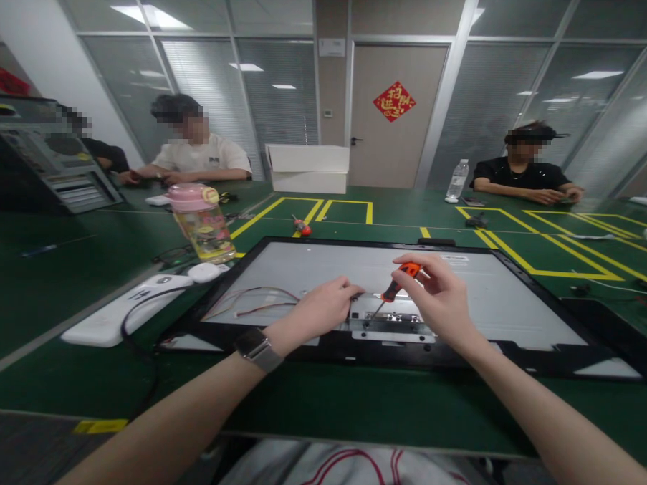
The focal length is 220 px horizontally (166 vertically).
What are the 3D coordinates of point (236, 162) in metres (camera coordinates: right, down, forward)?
(-0.537, -0.676, 1.443)

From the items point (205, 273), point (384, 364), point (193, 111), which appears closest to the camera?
point (384, 364)

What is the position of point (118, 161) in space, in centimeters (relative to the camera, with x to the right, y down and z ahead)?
(-153.0, -82.5, 185.1)

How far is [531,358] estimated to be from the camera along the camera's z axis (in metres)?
0.265

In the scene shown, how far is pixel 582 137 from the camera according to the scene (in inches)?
94.79

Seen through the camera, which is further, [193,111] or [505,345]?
[193,111]

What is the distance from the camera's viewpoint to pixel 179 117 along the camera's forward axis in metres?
1.371

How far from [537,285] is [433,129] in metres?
2.969

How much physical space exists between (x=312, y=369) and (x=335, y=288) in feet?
0.430

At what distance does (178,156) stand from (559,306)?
2.074 meters

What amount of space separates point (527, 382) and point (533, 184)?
1.675 m

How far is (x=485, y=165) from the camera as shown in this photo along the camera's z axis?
4.183ft

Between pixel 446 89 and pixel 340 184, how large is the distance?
8.059 feet

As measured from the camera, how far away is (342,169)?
0.985m

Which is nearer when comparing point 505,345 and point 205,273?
point 505,345

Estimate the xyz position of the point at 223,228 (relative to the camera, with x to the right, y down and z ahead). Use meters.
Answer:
(-0.202, -0.039, 0.484)

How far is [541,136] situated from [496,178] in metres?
0.335

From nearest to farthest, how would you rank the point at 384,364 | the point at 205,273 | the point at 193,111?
the point at 384,364, the point at 205,273, the point at 193,111

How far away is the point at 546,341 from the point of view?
287mm

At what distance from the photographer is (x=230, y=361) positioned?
26.0 centimetres

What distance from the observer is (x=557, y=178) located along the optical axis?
46.93 inches

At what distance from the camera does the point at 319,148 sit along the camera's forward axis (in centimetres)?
94.1
